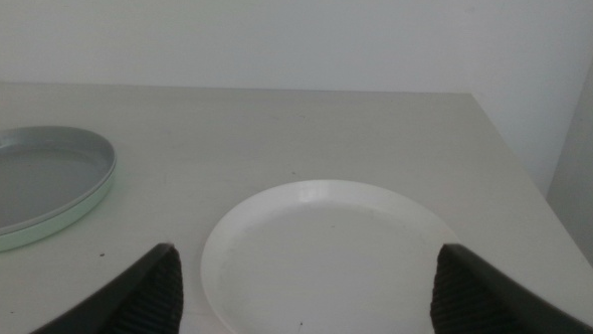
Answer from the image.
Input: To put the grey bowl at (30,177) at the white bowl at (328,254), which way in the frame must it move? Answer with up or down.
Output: down
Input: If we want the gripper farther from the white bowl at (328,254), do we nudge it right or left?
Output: left
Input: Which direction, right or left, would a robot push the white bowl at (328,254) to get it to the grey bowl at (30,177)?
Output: left
